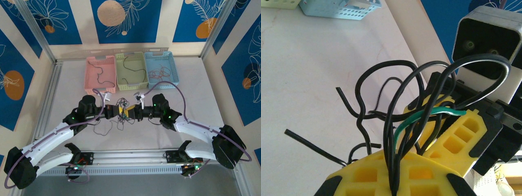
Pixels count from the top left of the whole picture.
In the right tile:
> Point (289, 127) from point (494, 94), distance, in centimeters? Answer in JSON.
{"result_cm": 26.9}
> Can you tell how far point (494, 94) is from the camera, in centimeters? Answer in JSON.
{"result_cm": 14.5}
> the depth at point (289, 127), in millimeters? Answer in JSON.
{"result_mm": 239}
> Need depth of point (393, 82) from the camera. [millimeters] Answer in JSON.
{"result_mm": 509}
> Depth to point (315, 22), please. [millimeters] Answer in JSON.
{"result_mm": 351}
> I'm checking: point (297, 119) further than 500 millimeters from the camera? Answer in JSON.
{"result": false}
